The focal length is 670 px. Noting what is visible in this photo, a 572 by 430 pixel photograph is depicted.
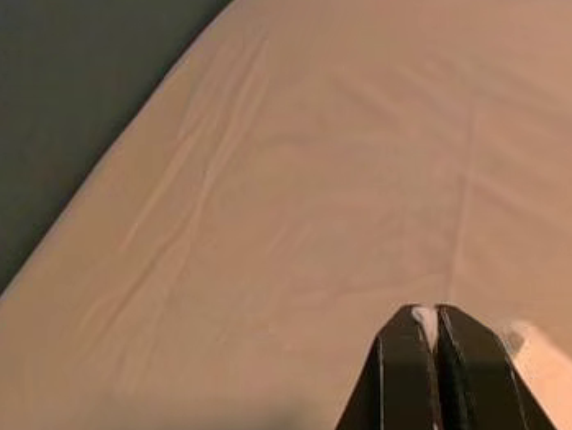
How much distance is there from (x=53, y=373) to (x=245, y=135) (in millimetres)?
293

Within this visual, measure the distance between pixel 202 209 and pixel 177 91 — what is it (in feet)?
0.635

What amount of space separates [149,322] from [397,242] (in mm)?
210

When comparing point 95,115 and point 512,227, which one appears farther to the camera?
point 95,115

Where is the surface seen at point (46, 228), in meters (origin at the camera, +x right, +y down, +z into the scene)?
(-0.219, 0.014, 0.650)

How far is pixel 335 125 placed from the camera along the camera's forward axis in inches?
26.75

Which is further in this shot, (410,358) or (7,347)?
(7,347)

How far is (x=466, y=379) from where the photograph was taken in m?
0.082

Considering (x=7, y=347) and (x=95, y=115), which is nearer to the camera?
(x=7, y=347)

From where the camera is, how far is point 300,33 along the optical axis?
816 millimetres

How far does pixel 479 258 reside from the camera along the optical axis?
1.722 ft

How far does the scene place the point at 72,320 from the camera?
55.7 centimetres

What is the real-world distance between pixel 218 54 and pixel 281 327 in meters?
0.403

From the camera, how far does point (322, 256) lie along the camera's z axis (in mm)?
557

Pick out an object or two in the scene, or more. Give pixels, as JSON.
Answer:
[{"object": "small white scrap", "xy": [556, 383]}]

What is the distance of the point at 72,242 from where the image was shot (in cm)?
61.9

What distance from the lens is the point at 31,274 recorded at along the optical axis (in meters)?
0.598

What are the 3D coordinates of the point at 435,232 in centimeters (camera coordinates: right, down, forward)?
(12.7, 1.5, 55.4)
